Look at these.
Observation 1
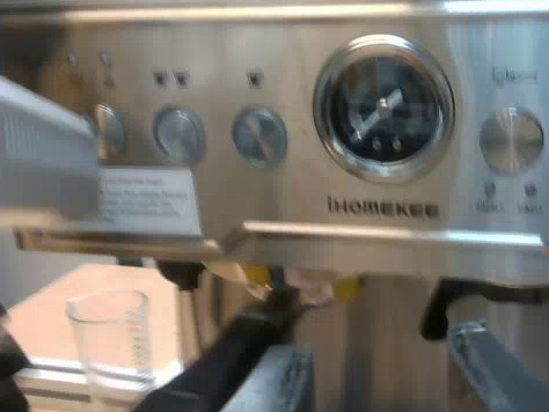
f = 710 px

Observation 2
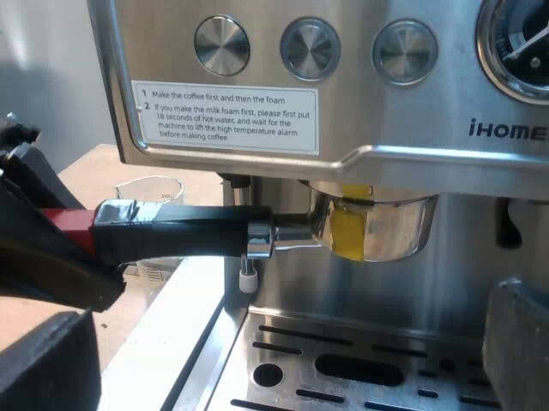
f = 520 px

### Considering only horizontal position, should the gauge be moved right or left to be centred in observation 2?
left

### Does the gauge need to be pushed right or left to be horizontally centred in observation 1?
left

